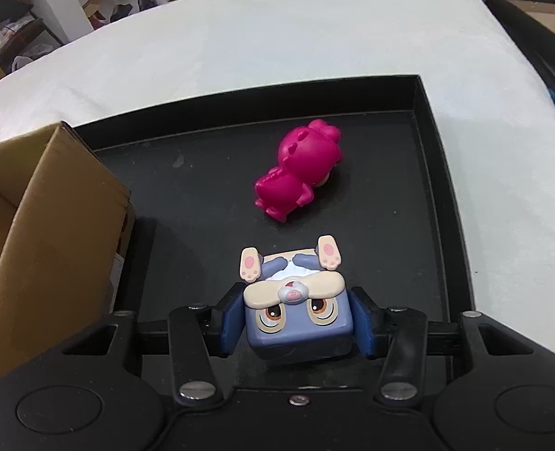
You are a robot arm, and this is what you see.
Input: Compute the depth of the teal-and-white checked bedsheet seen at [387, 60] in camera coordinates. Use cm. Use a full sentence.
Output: I can't see the teal-and-white checked bedsheet here.
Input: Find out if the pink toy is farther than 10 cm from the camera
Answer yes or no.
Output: Yes.
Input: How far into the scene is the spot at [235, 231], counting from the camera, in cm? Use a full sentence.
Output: The camera sees the spot at [235, 231] at a depth of 21.4 cm.
